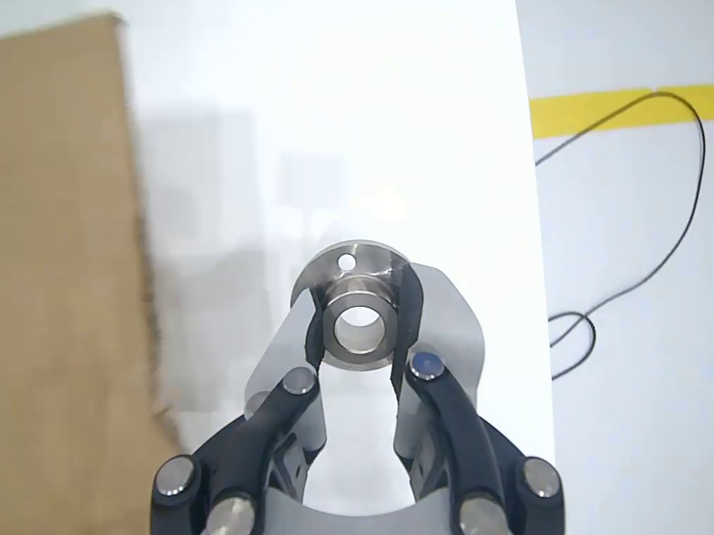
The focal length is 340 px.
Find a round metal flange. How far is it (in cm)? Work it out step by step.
Pixel: (350, 274)
Edges: (335, 366), (356, 240)
Size in the image = √((356 − 335)² + (366 − 240)²) = 128 px
Actual size ≈ 5.1 cm
Depth = focal length × actual size ÷ size in the image = 340 × 5.1 ÷ 128 = 13.5 cm
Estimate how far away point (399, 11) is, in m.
0.25
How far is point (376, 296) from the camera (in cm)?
12.9
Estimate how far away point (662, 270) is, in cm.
87.5
